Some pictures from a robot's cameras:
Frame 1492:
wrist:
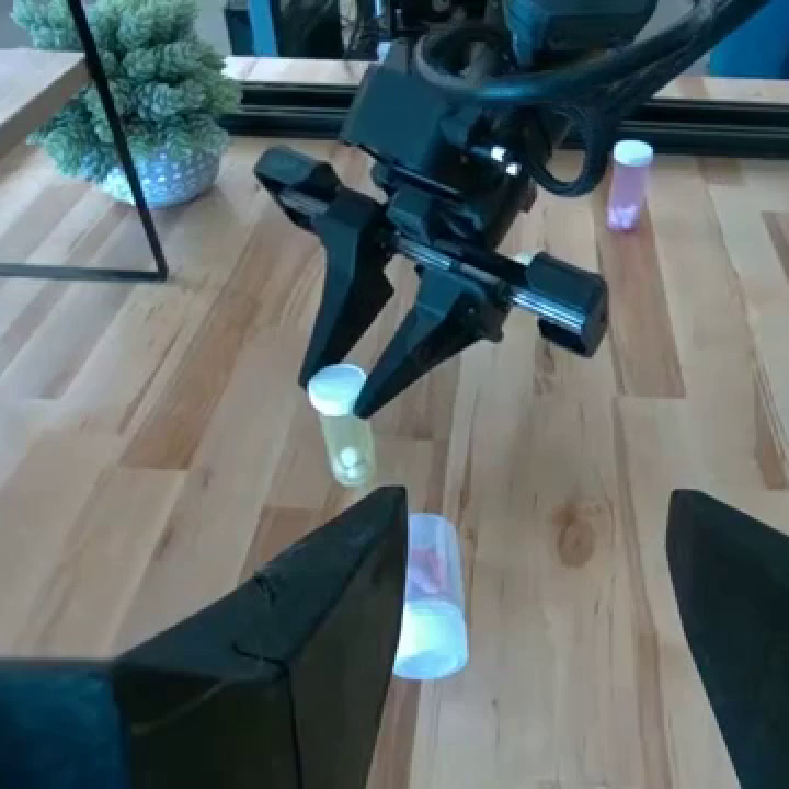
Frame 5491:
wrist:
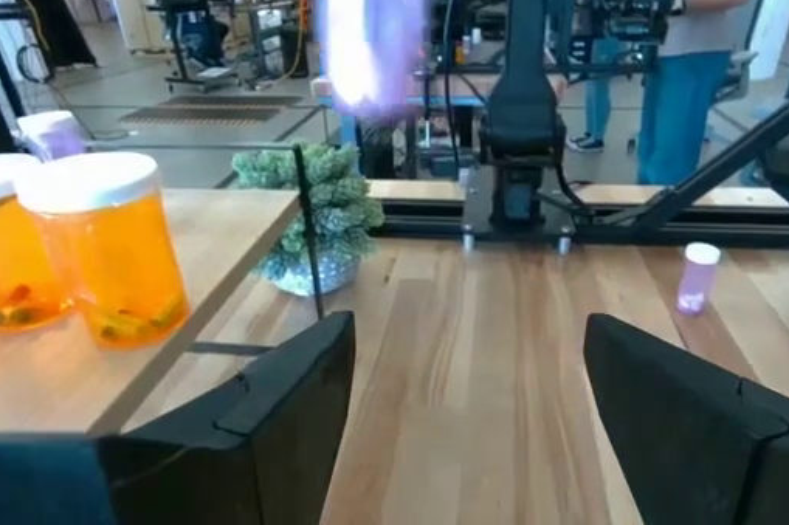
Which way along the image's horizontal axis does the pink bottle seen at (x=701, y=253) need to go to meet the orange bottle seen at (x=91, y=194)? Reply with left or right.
left
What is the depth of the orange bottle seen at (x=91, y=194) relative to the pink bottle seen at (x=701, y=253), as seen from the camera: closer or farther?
closer
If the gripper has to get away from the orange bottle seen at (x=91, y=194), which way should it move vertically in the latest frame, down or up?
down
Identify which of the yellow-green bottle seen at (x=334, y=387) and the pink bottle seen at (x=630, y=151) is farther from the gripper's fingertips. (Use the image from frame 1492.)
pink bottle
